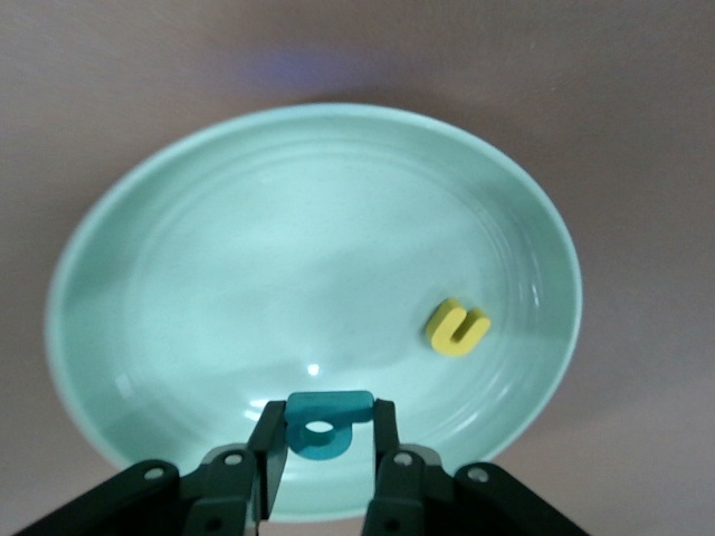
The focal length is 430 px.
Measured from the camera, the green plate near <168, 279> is 16 centimetres away.
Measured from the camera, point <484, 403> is 21 centimetres away.
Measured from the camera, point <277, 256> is 16 centimetres away.
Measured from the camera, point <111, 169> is 15 centimetres away.
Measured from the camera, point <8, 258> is 16 centimetres away.
